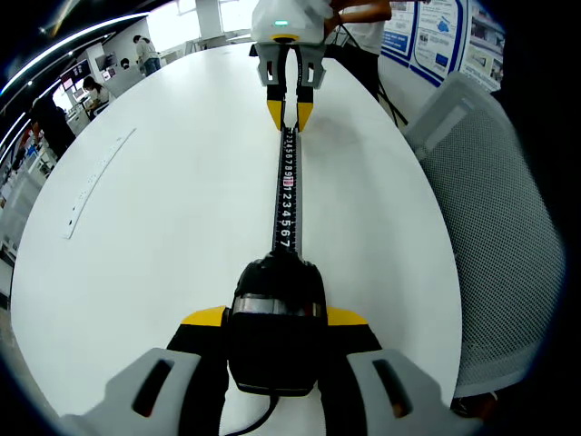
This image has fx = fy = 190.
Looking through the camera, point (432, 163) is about 25 centimetres away.
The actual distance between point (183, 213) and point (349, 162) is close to 21 centimetres.
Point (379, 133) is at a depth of 28 centimetres.
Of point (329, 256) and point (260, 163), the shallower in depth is point (329, 256).
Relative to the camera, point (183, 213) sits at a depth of 19 centimetres.
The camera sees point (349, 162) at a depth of 23 centimetres.
